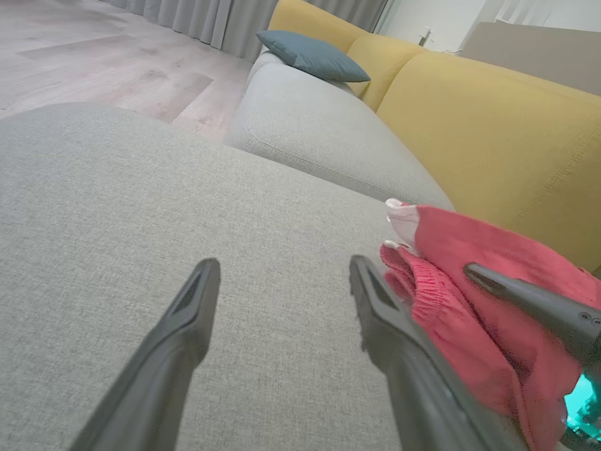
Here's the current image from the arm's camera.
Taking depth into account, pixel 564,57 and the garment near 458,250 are 4 feet apart.
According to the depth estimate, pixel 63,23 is 7 feet from the camera.
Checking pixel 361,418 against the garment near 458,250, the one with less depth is pixel 361,418.
